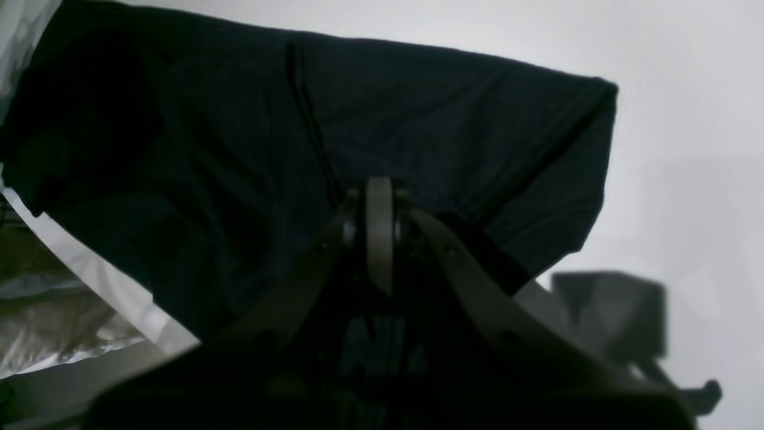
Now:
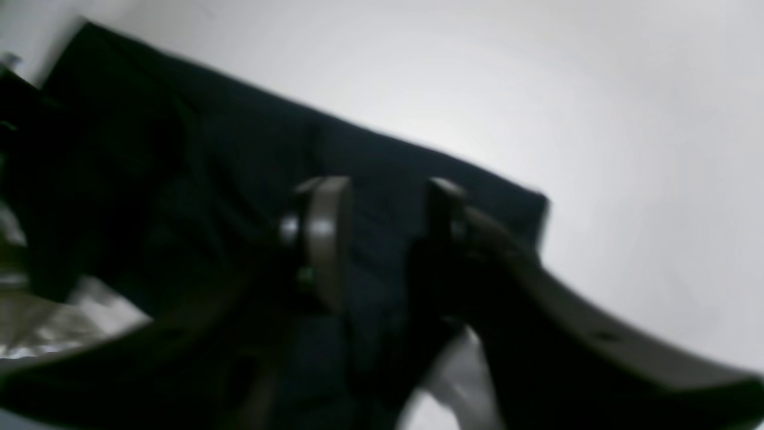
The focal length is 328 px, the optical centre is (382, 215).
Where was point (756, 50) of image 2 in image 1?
out of view
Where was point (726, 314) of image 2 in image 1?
out of view
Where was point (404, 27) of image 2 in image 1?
out of view
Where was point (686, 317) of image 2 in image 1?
out of view
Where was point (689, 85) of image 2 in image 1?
out of view
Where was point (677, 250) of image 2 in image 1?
out of view
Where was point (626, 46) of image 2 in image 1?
out of view
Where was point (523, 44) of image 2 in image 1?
out of view
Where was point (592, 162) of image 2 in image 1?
[706, 70]
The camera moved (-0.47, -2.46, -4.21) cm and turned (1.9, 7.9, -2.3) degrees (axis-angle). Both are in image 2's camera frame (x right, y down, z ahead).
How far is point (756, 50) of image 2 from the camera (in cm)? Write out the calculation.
In image 1: out of view, so can't triangulate
Estimated depth ≈ 20.9 cm
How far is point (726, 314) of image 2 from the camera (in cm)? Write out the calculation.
In image 1: out of view, so can't triangulate
Estimated depth ≈ 20.2 cm
